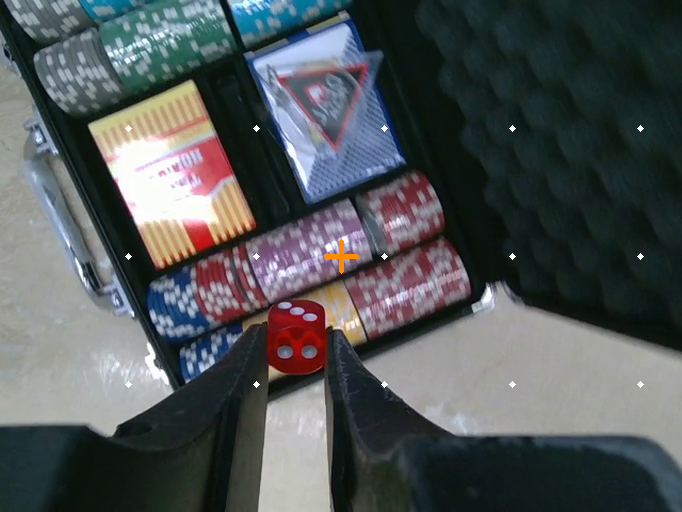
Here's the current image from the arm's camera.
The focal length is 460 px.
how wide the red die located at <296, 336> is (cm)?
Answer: 1.6 cm
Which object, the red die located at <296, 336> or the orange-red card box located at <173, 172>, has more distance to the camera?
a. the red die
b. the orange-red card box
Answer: b
